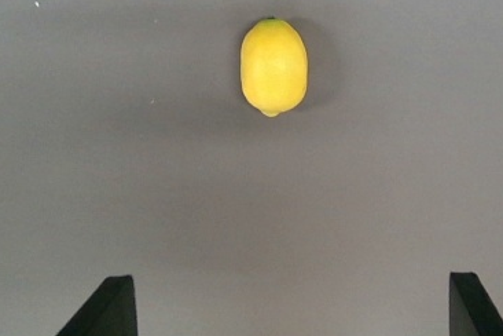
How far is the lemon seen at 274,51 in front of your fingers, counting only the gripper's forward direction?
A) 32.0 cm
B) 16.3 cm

A

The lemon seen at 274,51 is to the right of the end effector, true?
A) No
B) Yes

A

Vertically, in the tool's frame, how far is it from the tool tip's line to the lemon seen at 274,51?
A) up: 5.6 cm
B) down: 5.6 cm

A

